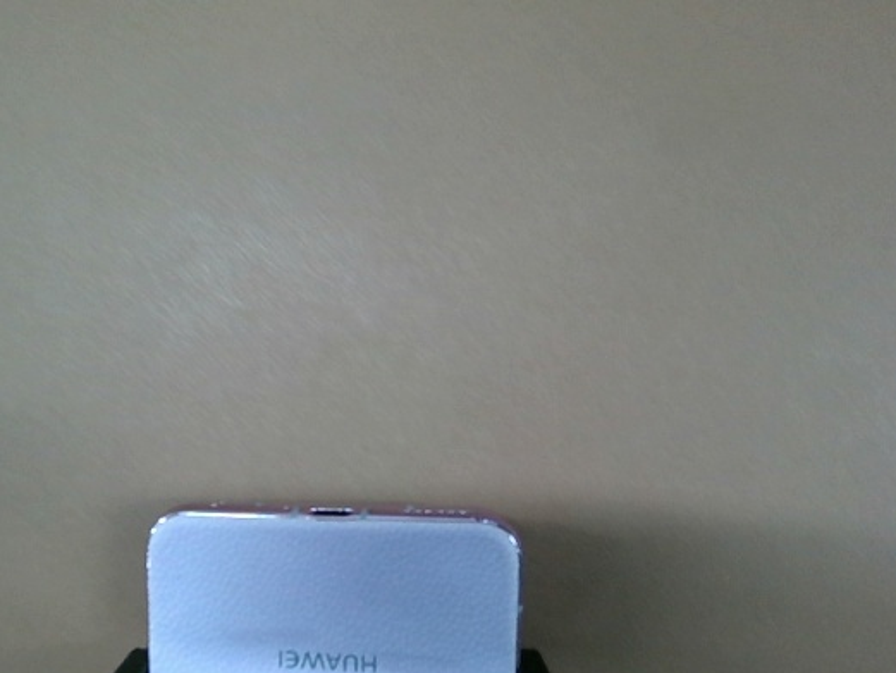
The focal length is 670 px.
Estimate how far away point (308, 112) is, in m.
0.153
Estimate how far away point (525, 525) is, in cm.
15.2
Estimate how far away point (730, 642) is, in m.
0.150
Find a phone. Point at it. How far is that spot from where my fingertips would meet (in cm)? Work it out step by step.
Where the fingertips would meet: pixel (335, 672), depth ≈ 16.4 cm
Phone: pixel (334, 644), depth ≈ 12.9 cm
Ahead = object depth − fingertip depth = 12.9 − 16.4 = -3.5 cm
Right of the fingertips ≈ 0.2 cm
Down from the fingertips ≈ -1.9 cm
Distance = √(ahead² + right² + down²) = √((-3.5)² + 0.2² + (-1.9)²) = 4.0 cm
